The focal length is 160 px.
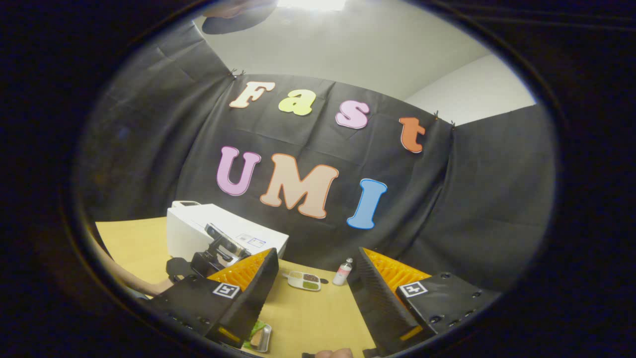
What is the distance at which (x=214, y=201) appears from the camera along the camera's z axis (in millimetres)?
801

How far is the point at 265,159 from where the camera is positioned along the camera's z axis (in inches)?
33.71

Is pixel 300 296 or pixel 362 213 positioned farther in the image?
pixel 362 213

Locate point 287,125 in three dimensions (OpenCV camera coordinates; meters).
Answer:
(-0.191, -0.383, 0.888)

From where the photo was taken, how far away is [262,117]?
2.928 ft

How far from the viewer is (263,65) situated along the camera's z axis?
1.56 meters

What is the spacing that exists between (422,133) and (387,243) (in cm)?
84.4

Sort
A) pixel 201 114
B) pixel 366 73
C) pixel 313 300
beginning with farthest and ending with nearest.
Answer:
1. pixel 366 73
2. pixel 201 114
3. pixel 313 300

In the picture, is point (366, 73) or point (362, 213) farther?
point (366, 73)

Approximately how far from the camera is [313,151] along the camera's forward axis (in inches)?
34.69

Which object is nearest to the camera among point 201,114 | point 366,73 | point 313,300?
point 313,300

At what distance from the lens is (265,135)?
87.6 cm

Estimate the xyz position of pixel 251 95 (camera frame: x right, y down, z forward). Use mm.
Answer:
(-487, -703, 913)

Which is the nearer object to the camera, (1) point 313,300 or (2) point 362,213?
(1) point 313,300

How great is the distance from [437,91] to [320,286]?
242.6cm

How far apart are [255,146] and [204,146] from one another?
1.246 feet

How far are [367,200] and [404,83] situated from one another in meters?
2.14

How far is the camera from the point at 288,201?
32.93 inches

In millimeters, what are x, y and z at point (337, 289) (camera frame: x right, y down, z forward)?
(94, 625, 642)

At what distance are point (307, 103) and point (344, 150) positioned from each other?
43.7 cm

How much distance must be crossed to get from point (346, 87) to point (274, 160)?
78.4 cm

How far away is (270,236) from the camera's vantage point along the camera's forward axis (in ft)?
2.01

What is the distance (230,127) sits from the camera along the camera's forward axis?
0.88m
